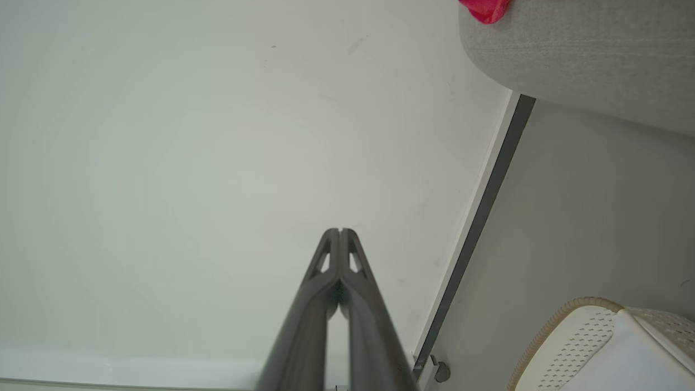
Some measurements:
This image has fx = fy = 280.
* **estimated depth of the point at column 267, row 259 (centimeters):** 78.0
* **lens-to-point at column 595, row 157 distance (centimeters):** 48.8
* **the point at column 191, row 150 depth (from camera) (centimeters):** 62.8
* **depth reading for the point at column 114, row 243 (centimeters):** 71.6
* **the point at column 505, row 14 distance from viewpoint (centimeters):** 25.5
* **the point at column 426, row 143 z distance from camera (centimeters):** 66.8
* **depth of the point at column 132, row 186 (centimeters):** 65.2
